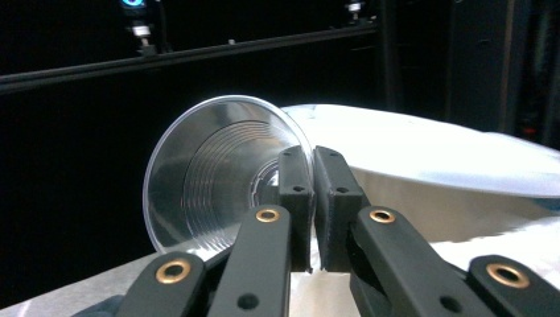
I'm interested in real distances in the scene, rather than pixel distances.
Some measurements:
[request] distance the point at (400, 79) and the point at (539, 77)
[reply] The distance is about 0.57m.
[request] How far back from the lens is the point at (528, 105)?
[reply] The camera is 1.26m from the point at (528, 105).
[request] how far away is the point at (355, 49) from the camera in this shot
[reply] Approximately 1.26m.
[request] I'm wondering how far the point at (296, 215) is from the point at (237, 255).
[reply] About 0.03m.
